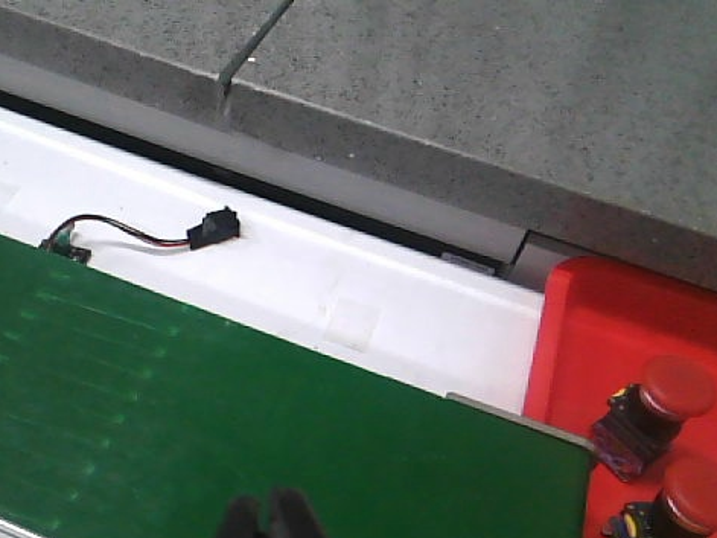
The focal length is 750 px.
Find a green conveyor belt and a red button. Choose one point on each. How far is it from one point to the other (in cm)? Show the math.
Green conveyor belt: at (67, 400), depth ~ 36.8 cm
Red button: at (707, 496), depth ~ 35.4 cm
Gap in the image plane ~ 30.7 cm
Depth gap = 36.8 - 35.4 = 1.4 cm
Distance = sqrt(gap in the image plane**2 + depth gap**2) = sqrt(30.7**2 + 1.4**2) = 30.7 cm
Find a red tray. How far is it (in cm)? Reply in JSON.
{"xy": [611, 316], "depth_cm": 51.7}
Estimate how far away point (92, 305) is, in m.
0.405
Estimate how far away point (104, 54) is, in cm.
52.1
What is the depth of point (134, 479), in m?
0.346
